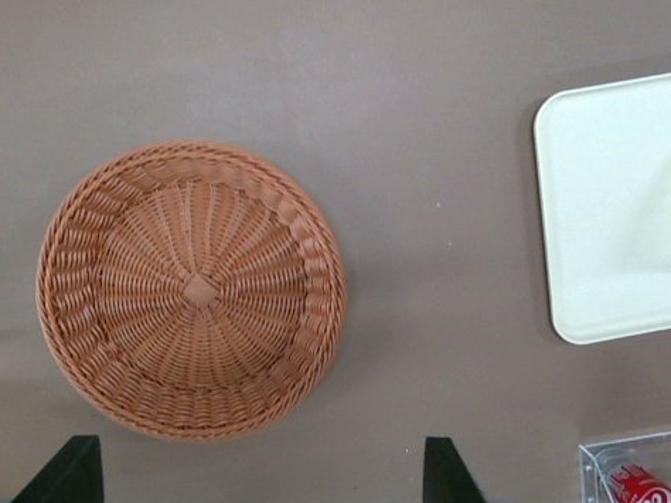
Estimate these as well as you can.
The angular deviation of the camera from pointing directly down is 9°.
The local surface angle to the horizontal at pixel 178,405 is 62°.
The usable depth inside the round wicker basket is 4.5 cm.
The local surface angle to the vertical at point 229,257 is 88°.
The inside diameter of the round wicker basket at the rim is 27.2 cm.
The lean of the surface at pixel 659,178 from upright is 90°.
